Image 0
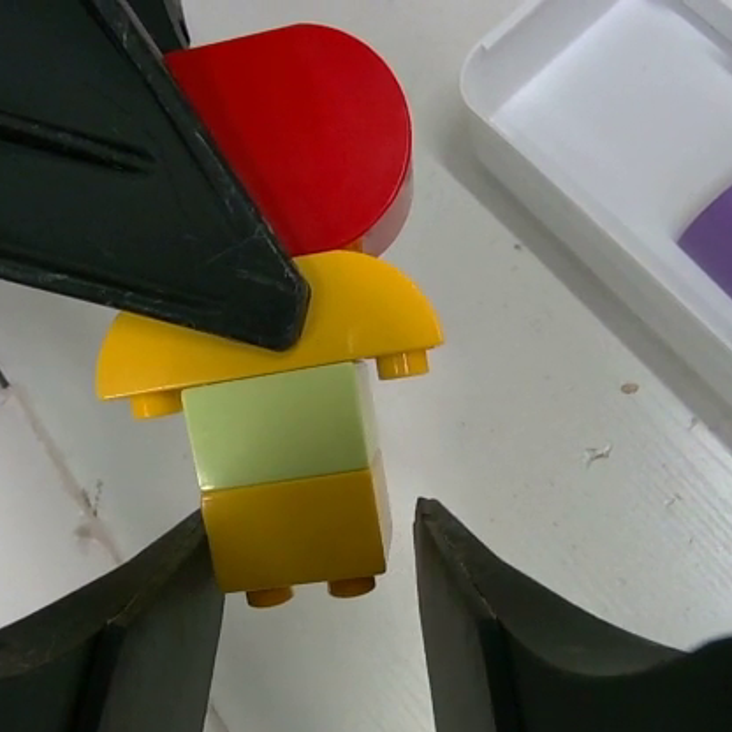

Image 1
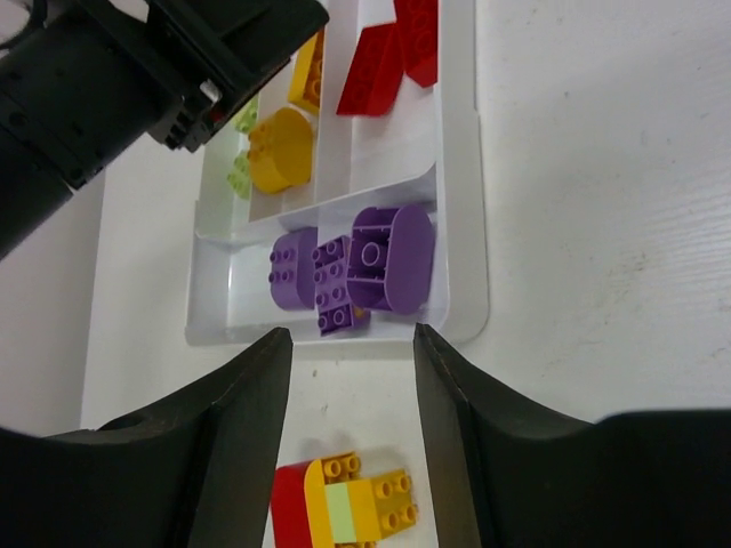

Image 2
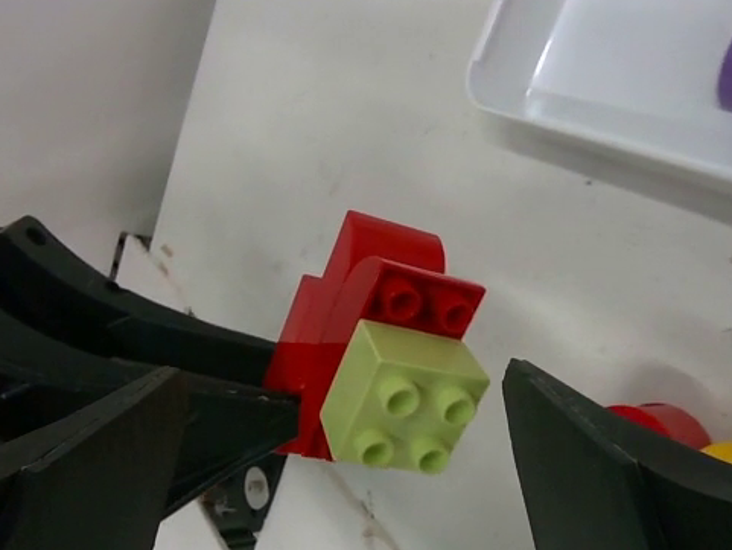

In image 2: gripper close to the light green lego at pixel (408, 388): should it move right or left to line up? Right
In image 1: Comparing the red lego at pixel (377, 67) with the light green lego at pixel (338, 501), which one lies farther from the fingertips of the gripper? The red lego
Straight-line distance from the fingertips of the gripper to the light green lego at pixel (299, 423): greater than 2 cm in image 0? Yes
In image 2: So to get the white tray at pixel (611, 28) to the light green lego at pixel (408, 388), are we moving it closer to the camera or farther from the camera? Closer
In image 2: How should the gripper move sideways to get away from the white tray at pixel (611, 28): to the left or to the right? Left
